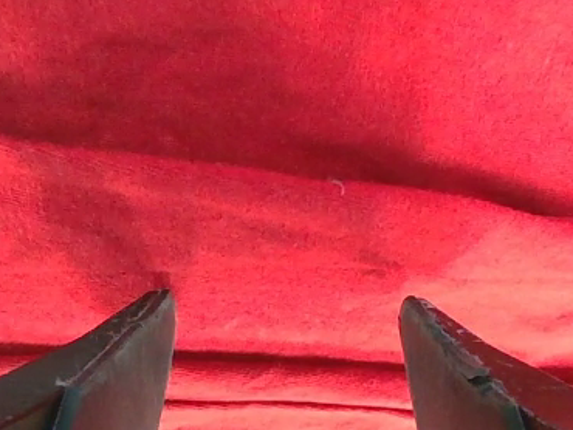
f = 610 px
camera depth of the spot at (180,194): 0.13m.
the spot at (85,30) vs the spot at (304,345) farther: The spot at (304,345).
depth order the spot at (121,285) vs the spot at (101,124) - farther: The spot at (121,285).
